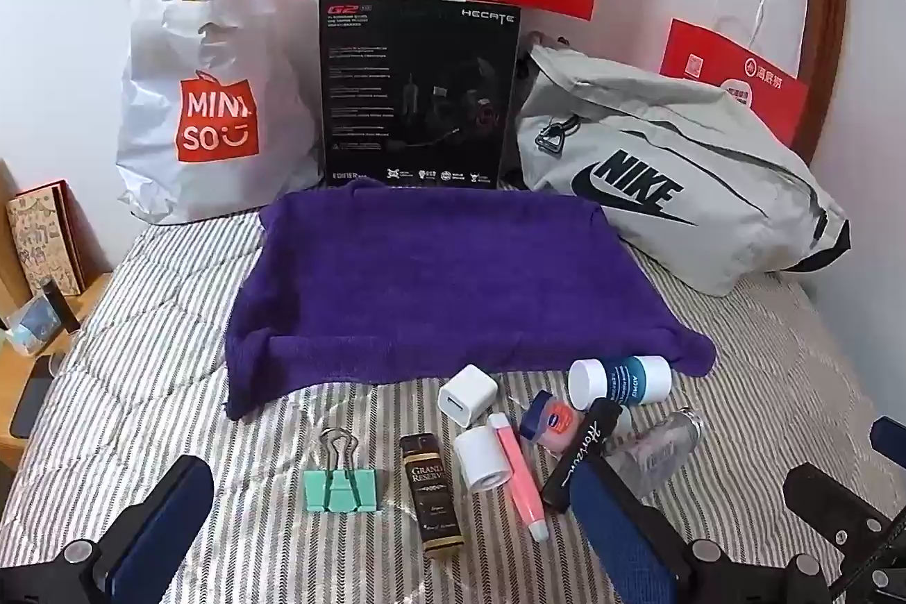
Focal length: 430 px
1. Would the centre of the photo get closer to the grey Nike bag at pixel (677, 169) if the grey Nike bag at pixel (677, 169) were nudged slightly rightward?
no
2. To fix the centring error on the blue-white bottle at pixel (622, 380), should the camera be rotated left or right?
right
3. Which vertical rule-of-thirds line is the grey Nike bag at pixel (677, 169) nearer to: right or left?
right
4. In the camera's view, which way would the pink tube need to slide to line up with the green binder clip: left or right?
left
